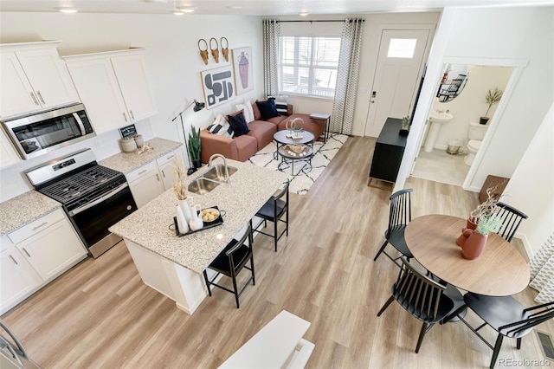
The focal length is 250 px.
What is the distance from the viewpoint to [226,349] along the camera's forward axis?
2371 mm

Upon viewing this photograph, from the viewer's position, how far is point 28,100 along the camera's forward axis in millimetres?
2588

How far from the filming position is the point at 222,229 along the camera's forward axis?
2.46 meters

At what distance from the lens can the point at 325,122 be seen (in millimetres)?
6223

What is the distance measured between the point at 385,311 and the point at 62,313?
134 inches

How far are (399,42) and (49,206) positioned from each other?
660cm

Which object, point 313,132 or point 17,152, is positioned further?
point 313,132

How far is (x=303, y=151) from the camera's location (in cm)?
491

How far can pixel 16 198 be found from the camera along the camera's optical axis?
2848 mm

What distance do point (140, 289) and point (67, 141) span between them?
6.33 ft

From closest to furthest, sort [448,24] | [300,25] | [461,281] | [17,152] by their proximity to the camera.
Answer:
[461,281]
[17,152]
[448,24]
[300,25]

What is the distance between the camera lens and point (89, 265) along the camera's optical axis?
3193 millimetres

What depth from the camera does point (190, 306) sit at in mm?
2621

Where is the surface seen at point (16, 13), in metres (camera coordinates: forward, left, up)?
(2.57, 2.64, 1.74)

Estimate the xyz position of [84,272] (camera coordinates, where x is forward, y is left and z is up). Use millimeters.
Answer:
(3109, 2362, -1078)

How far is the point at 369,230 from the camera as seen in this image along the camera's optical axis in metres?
3.70

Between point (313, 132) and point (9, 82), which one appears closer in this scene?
point (9, 82)

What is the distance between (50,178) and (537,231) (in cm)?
605

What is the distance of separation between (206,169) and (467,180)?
452cm

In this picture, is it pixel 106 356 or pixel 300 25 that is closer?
pixel 106 356

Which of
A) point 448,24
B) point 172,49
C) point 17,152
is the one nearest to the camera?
point 17,152

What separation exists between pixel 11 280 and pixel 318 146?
18.1 ft

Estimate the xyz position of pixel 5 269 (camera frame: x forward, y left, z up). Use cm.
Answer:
(255, 273, -86)
